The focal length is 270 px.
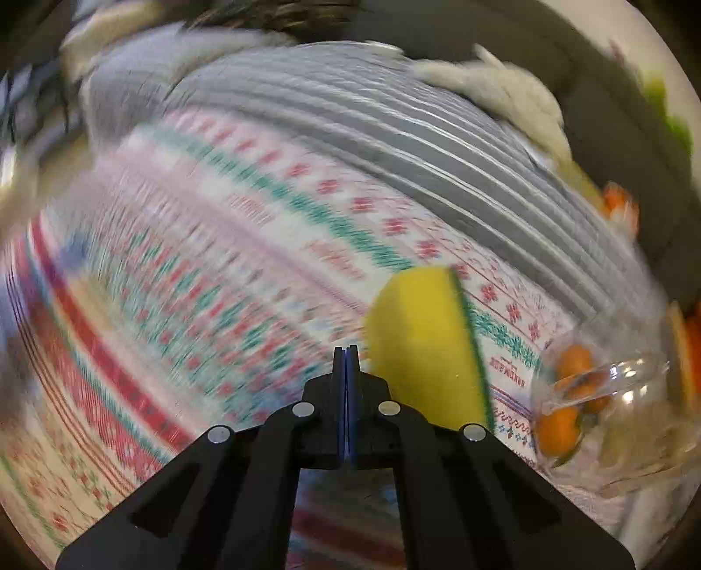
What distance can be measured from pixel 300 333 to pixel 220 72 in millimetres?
338

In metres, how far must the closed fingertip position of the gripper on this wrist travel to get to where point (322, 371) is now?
0.019

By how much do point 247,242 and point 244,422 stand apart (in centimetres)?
11.0

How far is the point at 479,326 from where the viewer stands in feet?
0.577

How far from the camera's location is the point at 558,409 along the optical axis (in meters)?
0.130

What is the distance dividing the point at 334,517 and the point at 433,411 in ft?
0.257

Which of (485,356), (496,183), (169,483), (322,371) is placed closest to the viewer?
(169,483)

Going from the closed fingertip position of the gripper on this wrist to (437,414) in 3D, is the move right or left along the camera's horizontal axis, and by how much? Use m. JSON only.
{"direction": "right", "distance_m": 0.037}

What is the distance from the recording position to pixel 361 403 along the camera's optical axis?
0.084 meters

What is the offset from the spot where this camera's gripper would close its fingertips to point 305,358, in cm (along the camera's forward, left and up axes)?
(1.2, 2.2, -0.1)

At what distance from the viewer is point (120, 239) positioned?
0.142m

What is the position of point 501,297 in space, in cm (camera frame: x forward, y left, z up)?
(19.3, -12.7, -0.6)

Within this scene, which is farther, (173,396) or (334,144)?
(334,144)

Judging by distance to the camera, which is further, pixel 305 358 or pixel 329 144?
pixel 329 144

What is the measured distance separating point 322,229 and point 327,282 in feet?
0.131

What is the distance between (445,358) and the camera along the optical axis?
0.101 m

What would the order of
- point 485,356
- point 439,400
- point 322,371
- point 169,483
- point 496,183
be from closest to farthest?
point 169,483 < point 439,400 < point 322,371 < point 485,356 < point 496,183

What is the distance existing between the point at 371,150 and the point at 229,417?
0.227 meters

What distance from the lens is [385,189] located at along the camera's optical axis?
0.215 metres

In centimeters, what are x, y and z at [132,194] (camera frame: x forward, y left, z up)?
(16.0, 17.5, 7.8)

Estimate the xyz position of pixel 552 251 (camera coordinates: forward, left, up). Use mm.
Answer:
(198, -196, 36)

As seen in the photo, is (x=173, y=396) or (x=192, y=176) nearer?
(x=173, y=396)

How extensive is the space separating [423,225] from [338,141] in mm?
109

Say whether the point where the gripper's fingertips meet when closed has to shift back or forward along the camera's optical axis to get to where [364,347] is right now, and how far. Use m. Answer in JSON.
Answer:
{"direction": "forward", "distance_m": 0.020}

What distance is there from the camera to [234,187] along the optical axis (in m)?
0.184

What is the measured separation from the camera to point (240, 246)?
0.164 meters

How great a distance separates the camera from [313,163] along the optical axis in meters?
0.210
